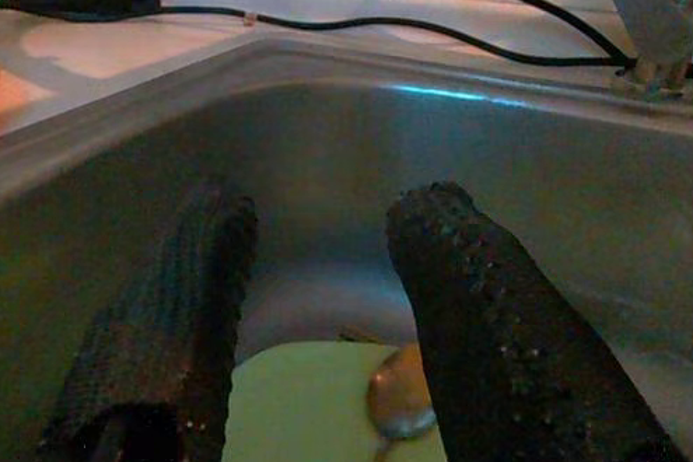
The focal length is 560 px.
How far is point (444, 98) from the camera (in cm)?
35.9
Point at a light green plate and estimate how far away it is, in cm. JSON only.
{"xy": [303, 441], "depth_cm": 30.9}
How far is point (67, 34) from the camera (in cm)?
44.4
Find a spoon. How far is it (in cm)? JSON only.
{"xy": [398, 402], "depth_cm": 32.3}
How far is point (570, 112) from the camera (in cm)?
33.3
